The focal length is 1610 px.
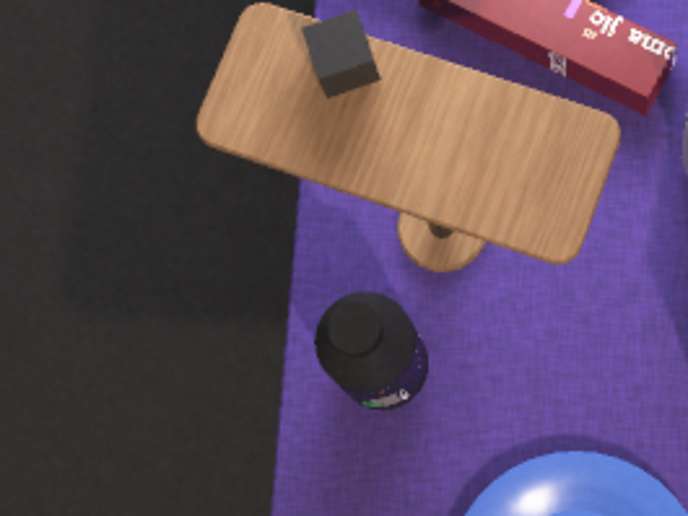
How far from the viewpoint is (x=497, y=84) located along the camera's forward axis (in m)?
0.841

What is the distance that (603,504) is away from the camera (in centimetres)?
98.5

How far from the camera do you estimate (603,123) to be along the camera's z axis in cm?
82.7

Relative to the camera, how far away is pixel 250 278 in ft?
5.910

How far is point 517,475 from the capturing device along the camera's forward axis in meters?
0.989
